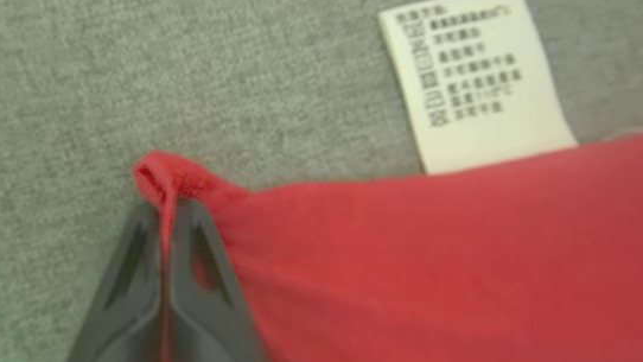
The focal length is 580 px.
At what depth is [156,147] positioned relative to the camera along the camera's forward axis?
0.288 feet

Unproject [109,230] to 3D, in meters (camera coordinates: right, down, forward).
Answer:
(-0.032, 0.008, 0.084)

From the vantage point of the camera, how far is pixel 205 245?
8.8 cm

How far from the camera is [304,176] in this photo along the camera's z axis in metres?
0.097

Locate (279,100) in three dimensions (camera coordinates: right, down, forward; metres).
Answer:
(-0.007, -0.013, 0.096)

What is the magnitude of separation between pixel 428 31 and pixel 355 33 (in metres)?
0.013

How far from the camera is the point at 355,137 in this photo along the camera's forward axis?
0.327 feet

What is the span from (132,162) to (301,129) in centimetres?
2.8

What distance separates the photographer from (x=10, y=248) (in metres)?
0.078

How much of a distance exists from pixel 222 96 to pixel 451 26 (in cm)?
4.2

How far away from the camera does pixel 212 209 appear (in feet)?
0.305

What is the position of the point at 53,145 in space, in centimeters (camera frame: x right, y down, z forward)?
(-4.1, -0.6, 8.3)

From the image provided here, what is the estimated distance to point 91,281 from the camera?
0.082 m

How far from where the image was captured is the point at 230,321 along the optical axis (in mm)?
77

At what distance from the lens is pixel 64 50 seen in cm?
8.6
